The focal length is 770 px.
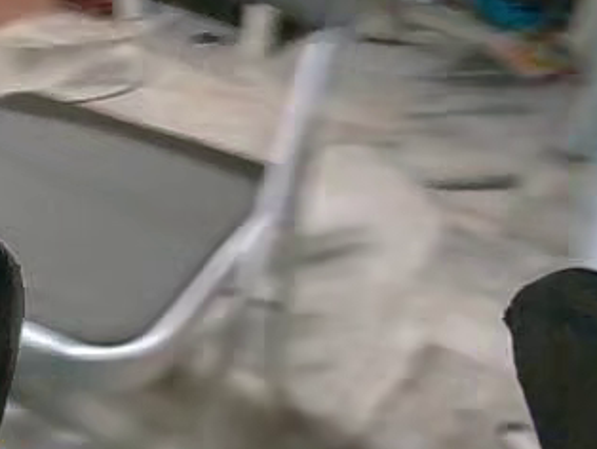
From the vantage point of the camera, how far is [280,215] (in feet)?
2.458

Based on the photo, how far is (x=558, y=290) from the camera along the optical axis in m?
0.098

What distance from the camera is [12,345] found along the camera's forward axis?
9.5 cm

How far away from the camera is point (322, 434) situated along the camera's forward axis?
1.064 meters

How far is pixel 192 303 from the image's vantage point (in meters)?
0.643

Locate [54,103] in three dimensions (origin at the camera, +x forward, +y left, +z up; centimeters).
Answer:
(90.4, 29.0, 14.3)

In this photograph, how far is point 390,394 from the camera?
1145 millimetres

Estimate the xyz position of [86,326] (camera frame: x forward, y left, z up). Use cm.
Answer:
(59.4, 16.7, -8.1)

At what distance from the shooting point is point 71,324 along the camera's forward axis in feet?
1.944

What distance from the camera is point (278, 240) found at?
779 millimetres

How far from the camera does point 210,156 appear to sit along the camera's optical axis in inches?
34.06

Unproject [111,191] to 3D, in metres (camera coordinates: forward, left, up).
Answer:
(0.780, 0.191, 0.033)

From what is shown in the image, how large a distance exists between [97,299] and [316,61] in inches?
11.52
